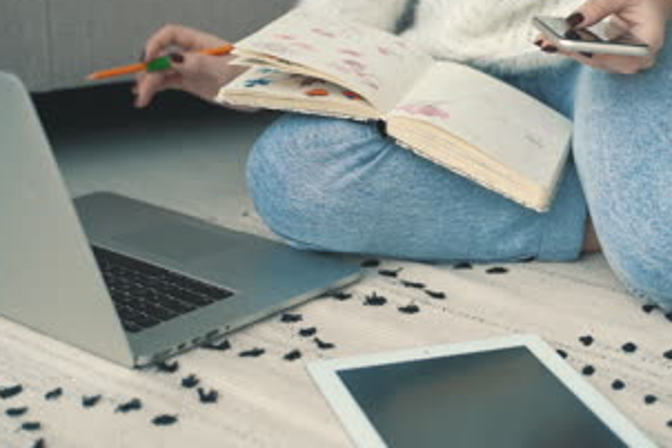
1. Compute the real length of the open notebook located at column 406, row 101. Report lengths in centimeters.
27.0
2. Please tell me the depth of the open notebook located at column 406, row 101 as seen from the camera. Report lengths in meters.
1.338
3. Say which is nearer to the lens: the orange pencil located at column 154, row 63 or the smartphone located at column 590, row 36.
smartphone
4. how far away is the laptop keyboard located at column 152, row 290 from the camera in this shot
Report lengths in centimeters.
132.6
